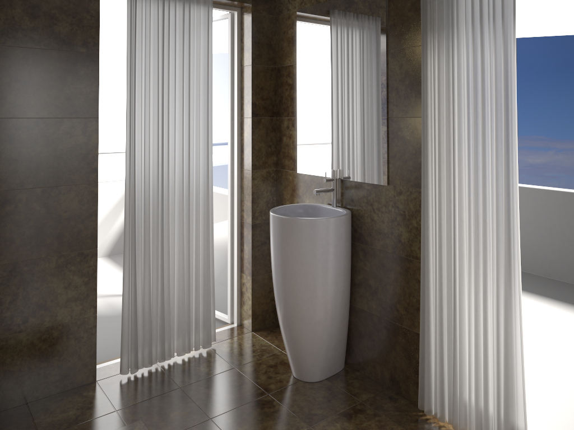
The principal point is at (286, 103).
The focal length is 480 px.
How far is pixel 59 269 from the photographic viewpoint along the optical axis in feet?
8.29

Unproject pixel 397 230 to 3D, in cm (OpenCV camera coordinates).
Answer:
(57, 66, 252)

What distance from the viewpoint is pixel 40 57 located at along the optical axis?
2.50 m

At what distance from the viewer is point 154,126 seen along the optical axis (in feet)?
9.19

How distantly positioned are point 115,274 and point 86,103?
8.24 ft

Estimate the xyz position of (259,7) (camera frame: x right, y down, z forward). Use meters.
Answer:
(-0.19, -0.66, 3.33)

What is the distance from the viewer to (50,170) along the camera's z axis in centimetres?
251

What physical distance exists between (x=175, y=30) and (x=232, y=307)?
1.94 meters

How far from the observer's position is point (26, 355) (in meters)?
2.42

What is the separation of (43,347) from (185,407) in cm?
79

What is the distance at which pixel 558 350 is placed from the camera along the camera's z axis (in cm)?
301

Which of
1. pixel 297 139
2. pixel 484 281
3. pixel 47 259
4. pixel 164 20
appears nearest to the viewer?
pixel 484 281

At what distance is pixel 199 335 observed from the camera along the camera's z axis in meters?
2.94

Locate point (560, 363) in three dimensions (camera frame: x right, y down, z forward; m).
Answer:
(1.62, 1.53, 2.86)

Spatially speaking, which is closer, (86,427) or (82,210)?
(86,427)

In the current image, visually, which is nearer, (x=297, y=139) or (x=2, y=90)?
(x=2, y=90)

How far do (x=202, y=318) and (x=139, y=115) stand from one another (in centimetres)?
130

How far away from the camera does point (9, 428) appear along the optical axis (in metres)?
2.22

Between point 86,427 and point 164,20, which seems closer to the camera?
point 86,427

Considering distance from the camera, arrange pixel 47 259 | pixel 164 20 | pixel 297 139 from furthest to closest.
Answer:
pixel 297 139, pixel 164 20, pixel 47 259

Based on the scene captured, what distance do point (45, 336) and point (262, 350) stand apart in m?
1.23

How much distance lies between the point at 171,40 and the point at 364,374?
7.23 ft

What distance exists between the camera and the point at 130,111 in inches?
107
